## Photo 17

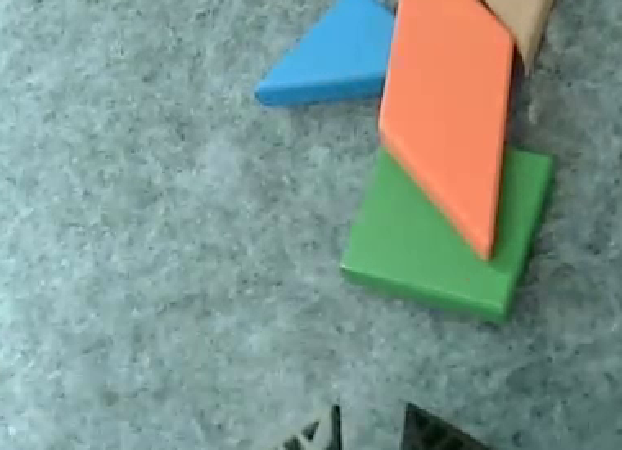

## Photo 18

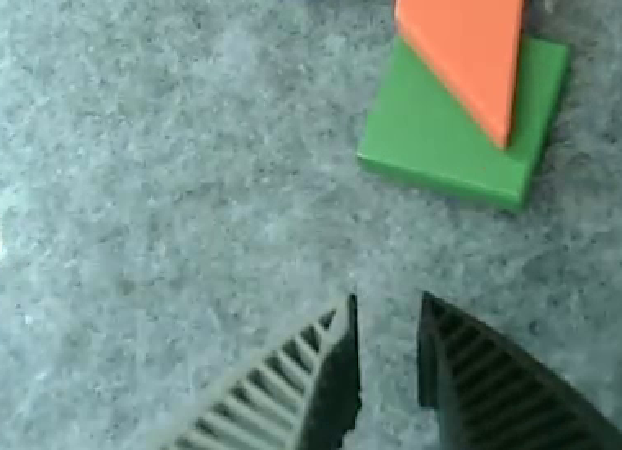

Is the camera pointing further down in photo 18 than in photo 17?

yes

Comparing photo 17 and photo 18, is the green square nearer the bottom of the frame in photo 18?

no

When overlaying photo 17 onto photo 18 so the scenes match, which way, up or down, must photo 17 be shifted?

up

